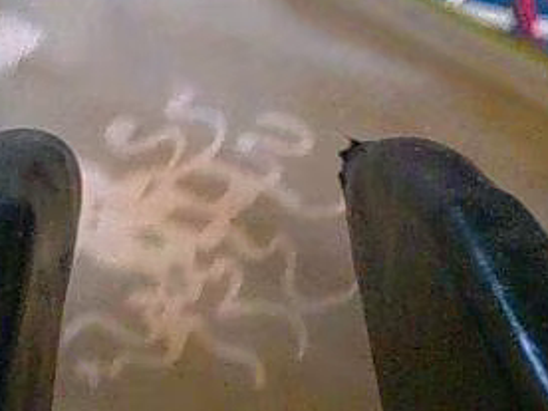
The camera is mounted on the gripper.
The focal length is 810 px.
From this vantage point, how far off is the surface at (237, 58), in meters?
Looks like 0.141 meters.
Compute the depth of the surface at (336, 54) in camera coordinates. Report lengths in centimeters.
I'd estimate 14.1 centimeters.
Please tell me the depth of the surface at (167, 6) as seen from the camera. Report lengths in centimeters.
Roughly 14.5 centimeters.
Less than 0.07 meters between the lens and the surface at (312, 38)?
no
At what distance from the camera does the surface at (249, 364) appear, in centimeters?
The depth is 13.2 centimeters.
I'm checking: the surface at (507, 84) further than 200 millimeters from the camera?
no
